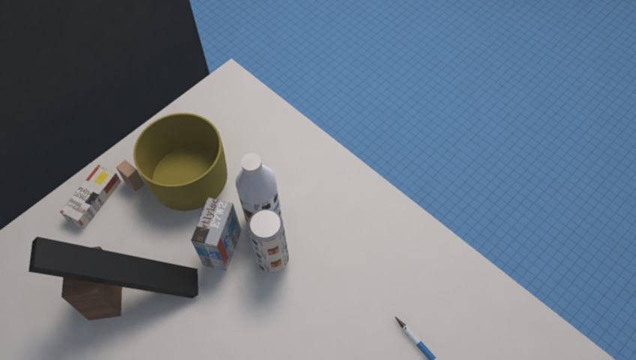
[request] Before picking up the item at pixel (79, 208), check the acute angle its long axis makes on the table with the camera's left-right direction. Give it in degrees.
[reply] 63
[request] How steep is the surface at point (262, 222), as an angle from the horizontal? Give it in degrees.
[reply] 0
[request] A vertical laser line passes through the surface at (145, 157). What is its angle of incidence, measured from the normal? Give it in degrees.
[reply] 87
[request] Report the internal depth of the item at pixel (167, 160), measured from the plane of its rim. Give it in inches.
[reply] 3.7
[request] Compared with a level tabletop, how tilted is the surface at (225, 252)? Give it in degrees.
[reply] 90
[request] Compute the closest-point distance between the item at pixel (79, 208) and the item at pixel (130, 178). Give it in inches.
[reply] 0.2
